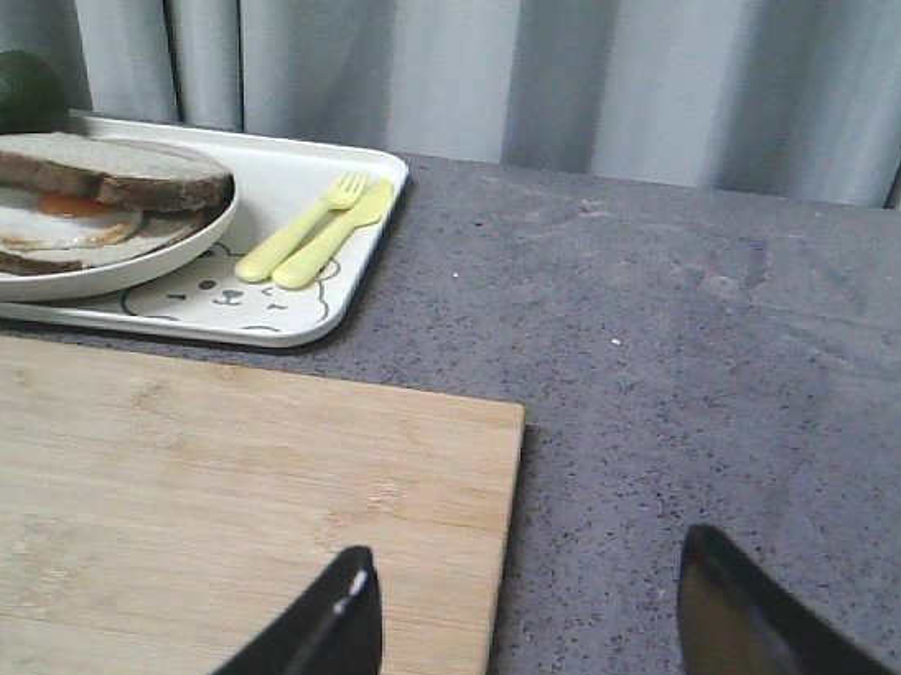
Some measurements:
Is the cutting board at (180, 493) on the gripper's right or left side?
In this image, the cutting board sits on the gripper's left.
Could you tell me how far to the left or right the tray at (198, 303) is from the fingers?
With respect to the gripper tips, the lateral displacement of the tray at (198, 303) is 190 millimeters left.
Right or left: which way to slide the gripper toward the top bread slice?
Measured against the claw, the top bread slice lies left.
How far does the hand need to go straight ahead to be even with the tray at (198, 303)?
Along where the gripper points, the separation between its tips and the tray at (198, 303) is 352 millimeters.
vertical gripper-frame offset to the top bread slice?
For the arm to point straight at the top bread slice, its up/down shift in the gripper's own frame is 16 millimeters up.
